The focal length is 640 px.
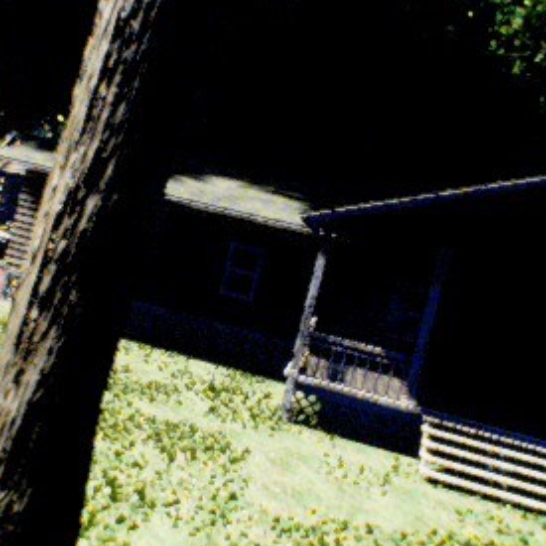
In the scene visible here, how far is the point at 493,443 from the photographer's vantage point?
535 inches

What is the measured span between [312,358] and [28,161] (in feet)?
33.4

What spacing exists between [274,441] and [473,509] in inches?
147

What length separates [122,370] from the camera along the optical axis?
14.8 meters

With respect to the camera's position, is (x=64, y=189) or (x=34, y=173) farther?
(x=34, y=173)

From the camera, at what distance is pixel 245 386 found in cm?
1657

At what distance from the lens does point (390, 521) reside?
9.76m

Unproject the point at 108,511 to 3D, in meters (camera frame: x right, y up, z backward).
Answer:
(-2.04, -2.93, -7.67)

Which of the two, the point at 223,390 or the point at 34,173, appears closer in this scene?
the point at 223,390

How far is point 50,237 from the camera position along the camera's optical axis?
2.48 meters

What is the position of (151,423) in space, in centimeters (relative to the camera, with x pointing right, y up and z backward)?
(-223, -275, -1144)

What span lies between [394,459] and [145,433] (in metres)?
5.34

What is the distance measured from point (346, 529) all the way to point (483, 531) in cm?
279

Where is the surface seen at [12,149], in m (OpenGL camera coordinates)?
(-8.22, 3.87, -19.56)

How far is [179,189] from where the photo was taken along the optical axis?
18764mm

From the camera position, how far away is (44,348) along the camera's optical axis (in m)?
2.47

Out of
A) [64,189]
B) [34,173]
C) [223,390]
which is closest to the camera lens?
[64,189]

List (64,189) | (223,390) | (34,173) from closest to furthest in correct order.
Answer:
(64,189) < (223,390) < (34,173)

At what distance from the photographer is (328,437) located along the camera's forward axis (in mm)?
13639

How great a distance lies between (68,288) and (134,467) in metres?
7.36

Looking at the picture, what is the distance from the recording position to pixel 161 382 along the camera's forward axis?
581 inches

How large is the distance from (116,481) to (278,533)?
2.25 meters
